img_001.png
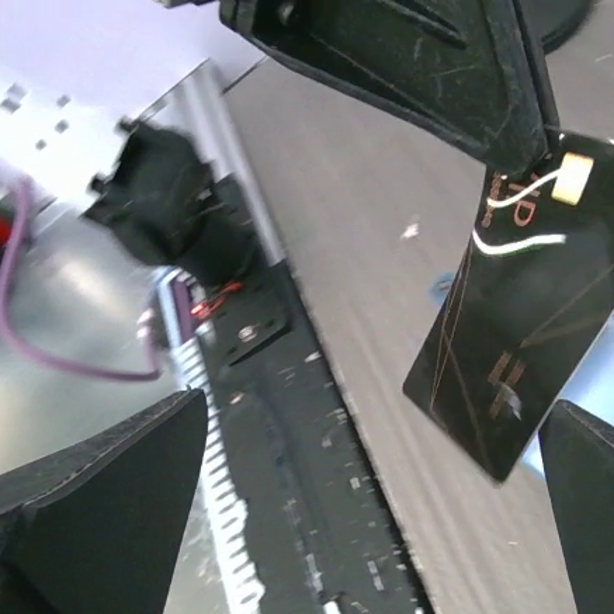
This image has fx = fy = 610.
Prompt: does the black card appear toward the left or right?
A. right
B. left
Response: A

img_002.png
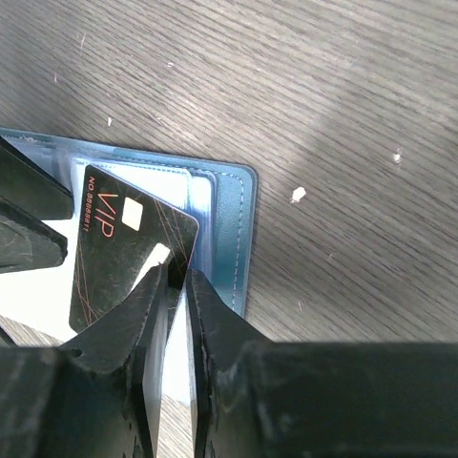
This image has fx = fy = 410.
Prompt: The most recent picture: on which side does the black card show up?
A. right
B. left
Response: B

